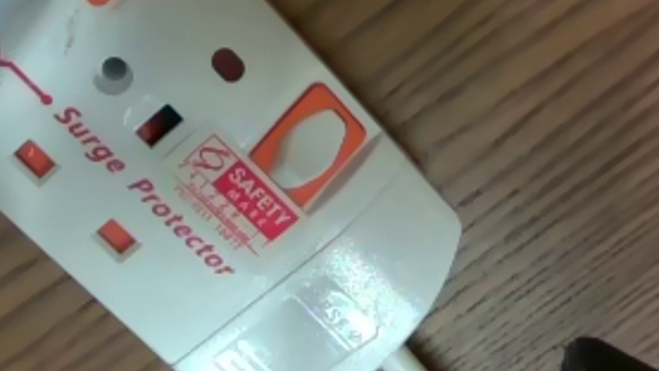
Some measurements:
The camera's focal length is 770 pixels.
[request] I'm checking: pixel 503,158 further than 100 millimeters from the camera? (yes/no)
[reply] Yes.
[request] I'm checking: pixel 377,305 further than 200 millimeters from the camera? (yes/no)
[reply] No.
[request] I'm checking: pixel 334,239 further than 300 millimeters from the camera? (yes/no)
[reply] No.
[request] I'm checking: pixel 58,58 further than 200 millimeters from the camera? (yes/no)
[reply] No.
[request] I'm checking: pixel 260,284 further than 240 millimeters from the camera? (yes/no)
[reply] No.
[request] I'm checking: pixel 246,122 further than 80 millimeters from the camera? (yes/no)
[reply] Yes.
